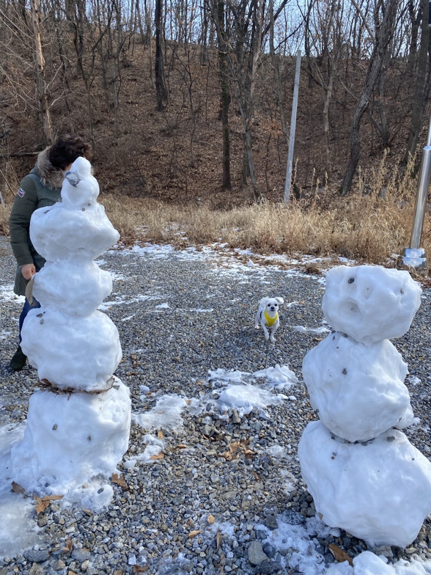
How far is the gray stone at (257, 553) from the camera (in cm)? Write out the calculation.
Endpoints: (250, 542), (260, 564)
True span ≈ 11.1 cm
Span in pixels = √((260 − 250)² + (564 − 542)²) = 24 px
Focal length ≈ 400 px
Distance = focal length × true span / span in pixels = 400 × 11.1 / 24 = 185.0 cm
